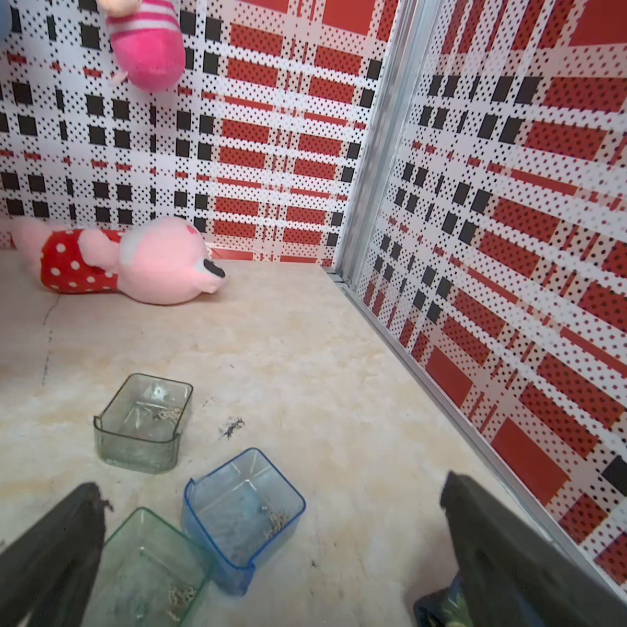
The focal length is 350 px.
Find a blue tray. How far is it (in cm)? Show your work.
Pixel: (243, 510)
Endpoints: (200, 477), (273, 554)
Span in the image = sqrt((273 - 200)^2 + (554 - 477)^2) = 106 px
True span ≈ 6.3 cm
Depth = focal length * true span / span in the image = 350 * 6.3 / 106 = 20.8 cm
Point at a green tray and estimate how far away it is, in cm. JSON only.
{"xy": [152, 569], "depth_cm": 19.2}
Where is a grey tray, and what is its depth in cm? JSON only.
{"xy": [143, 423], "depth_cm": 27.0}
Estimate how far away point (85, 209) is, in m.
0.51
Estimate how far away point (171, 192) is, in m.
0.53
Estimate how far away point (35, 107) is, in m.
0.44
